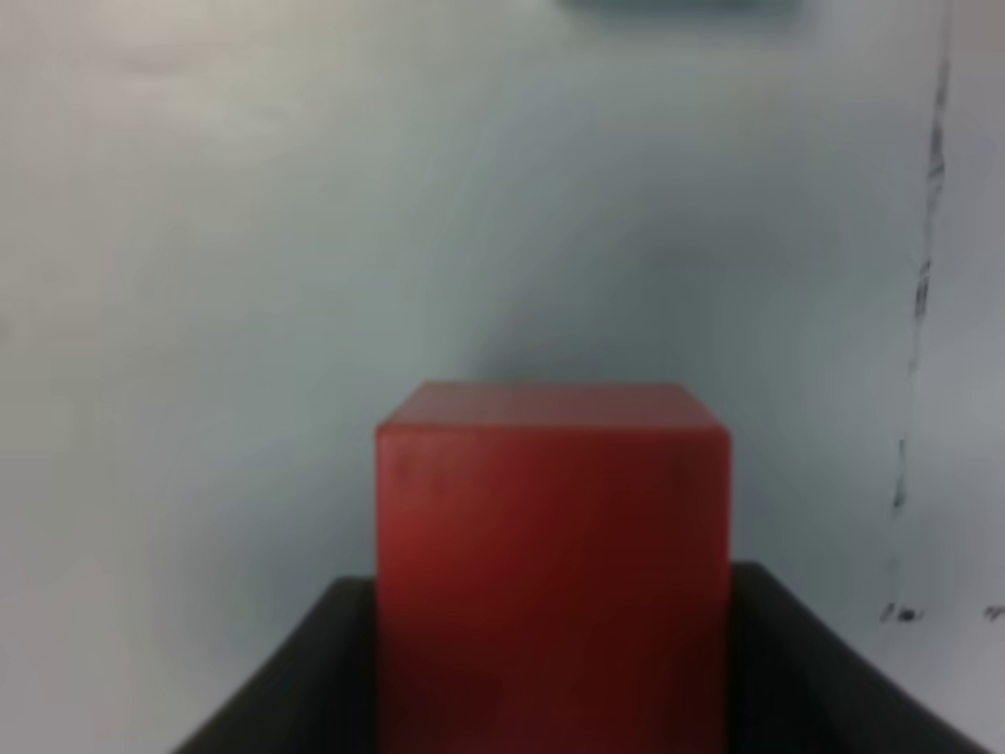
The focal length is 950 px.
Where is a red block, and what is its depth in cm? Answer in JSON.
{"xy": [553, 519], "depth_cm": 10.8}
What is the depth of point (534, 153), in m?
0.174
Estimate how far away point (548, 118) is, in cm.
17.3
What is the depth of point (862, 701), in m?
0.102
